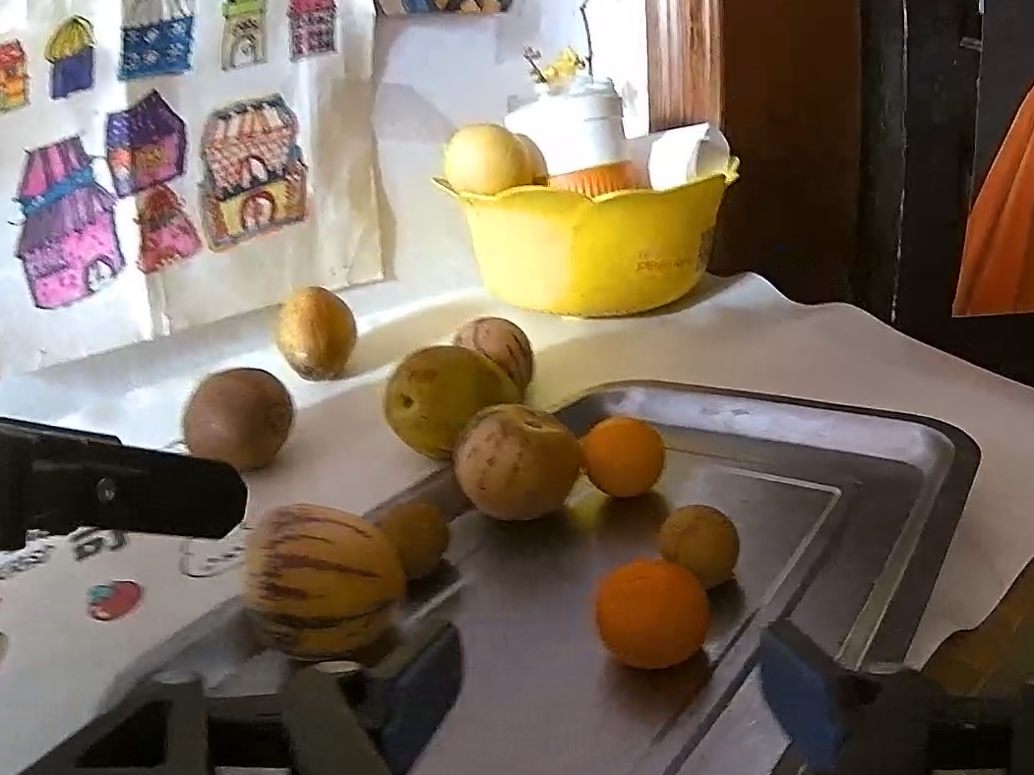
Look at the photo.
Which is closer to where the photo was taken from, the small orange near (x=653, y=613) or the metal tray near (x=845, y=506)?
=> The small orange
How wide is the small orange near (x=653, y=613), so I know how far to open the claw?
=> Approximately 32 mm
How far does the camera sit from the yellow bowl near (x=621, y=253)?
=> Approximately 448 mm
